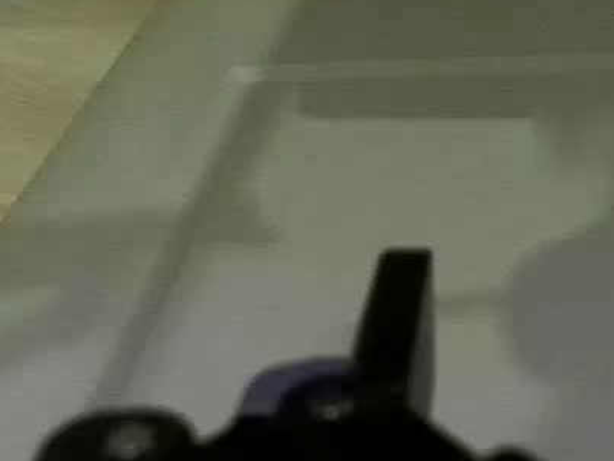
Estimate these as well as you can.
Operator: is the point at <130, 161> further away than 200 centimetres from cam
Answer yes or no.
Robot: No
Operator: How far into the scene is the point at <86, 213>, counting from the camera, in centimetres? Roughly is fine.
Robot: 101 centimetres
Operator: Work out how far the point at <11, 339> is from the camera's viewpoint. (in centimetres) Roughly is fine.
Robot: 88 centimetres
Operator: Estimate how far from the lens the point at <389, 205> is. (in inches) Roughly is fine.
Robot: 38 inches
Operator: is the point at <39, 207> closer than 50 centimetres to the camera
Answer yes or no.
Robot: No
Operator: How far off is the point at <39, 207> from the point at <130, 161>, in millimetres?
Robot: 96 millimetres
